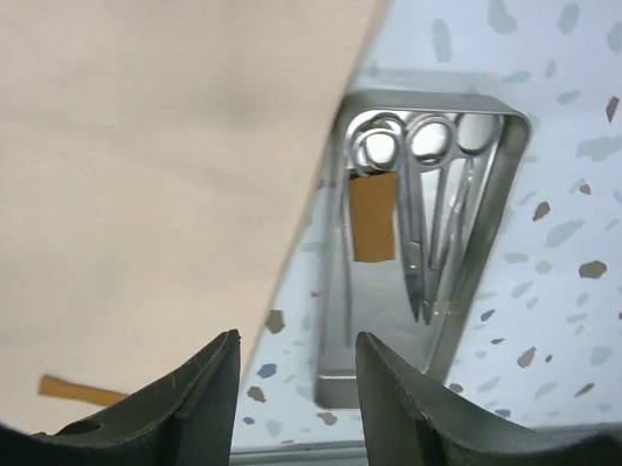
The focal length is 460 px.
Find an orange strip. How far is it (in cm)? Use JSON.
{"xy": [373, 215], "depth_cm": 25.5}
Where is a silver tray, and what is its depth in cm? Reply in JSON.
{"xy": [491, 234], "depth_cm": 25.0}
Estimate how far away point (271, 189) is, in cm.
24.1
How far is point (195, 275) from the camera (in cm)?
27.0
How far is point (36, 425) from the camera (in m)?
0.340
